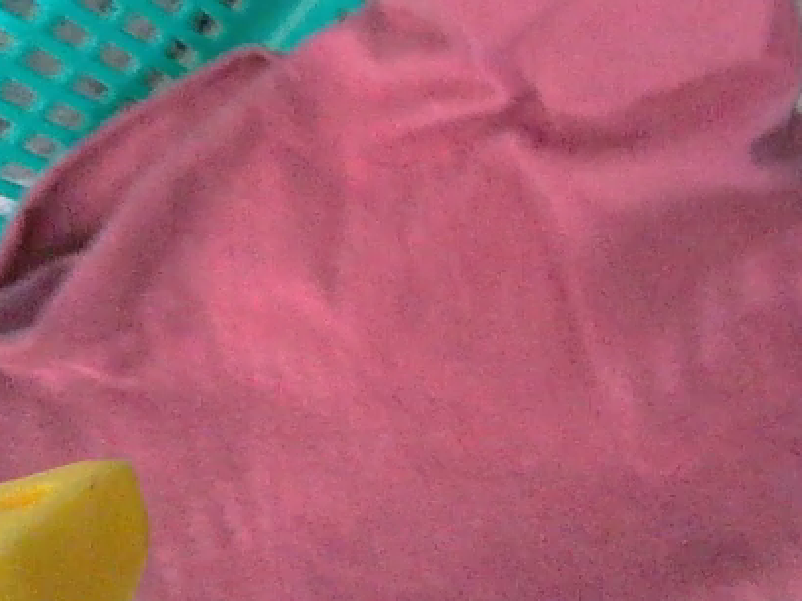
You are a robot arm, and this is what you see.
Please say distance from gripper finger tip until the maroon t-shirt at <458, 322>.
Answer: About 2.5 in.
